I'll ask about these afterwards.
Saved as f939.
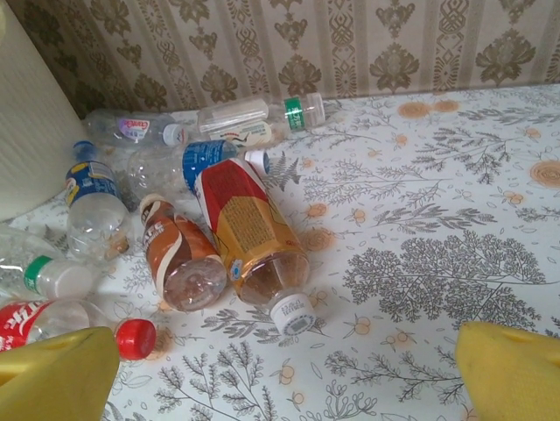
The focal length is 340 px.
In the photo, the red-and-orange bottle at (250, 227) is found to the left of the gripper.
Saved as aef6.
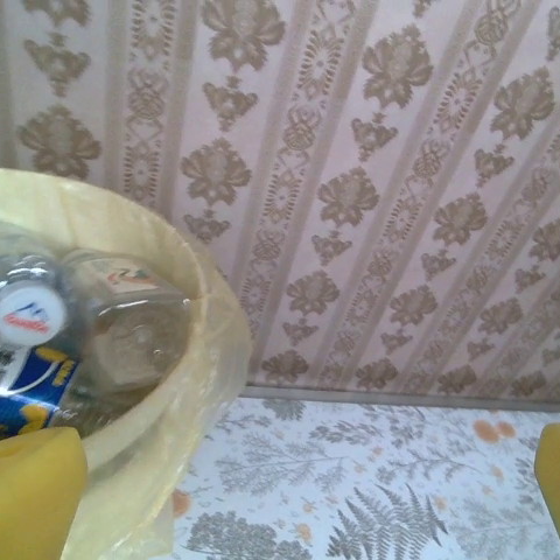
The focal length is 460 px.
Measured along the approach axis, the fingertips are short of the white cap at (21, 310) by 0.128 meters.
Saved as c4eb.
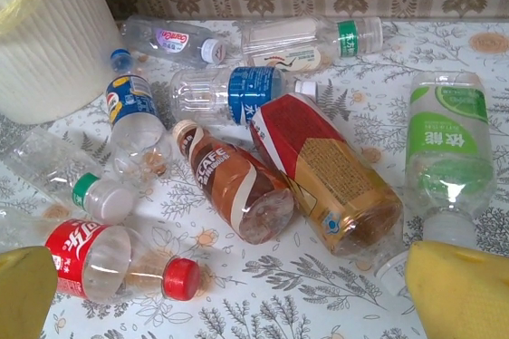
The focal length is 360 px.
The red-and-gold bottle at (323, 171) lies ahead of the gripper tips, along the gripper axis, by 0.159 meters.
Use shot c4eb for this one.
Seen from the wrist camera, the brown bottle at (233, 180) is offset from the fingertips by 0.006 meters to the right.
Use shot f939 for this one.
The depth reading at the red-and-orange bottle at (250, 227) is 0.278 meters.
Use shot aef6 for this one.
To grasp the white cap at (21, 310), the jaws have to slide left.
